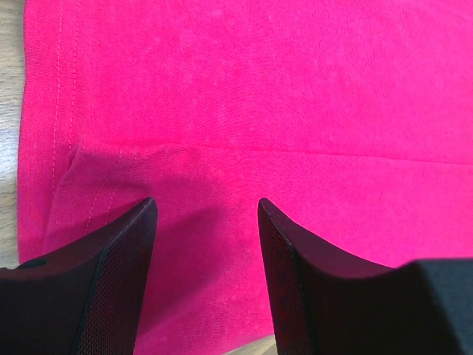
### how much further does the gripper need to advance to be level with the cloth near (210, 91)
Approx. 2.3 in.

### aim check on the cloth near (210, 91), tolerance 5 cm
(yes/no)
yes

